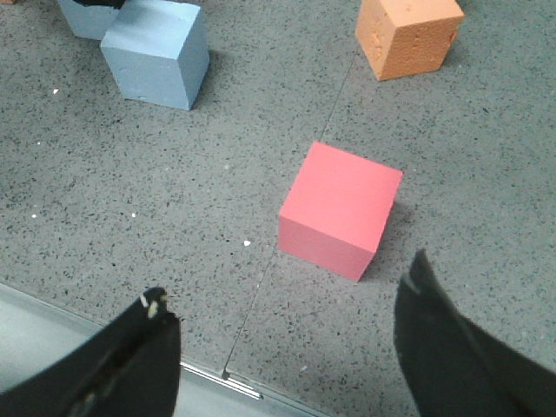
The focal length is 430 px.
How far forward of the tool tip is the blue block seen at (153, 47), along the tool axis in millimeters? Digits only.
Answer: 244
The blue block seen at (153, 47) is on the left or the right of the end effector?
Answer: left
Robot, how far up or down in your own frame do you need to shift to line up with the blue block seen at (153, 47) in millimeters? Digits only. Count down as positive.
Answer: -64
